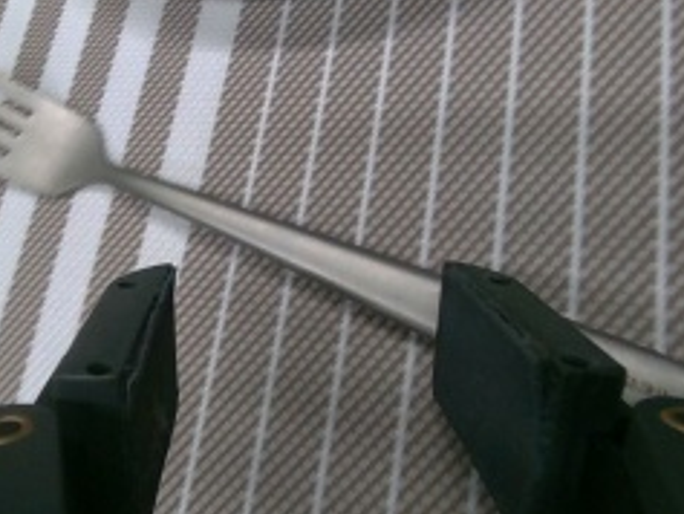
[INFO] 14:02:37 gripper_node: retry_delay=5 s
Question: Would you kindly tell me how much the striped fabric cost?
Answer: Sorry, I can't tell from the photo.

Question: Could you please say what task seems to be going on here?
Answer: The gripper seems to be reaching to pick up a piece of cutlery from the striped cloth surface.

Question: Is the point at x=570, y=249 nearer the camera than the point at x=217, y=174, or is it the reverse?
Answer: The point at x=570, y=249.

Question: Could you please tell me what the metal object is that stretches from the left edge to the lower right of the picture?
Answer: It is a fork.

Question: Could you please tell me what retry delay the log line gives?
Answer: The log line gives a retry delay of 5 s.

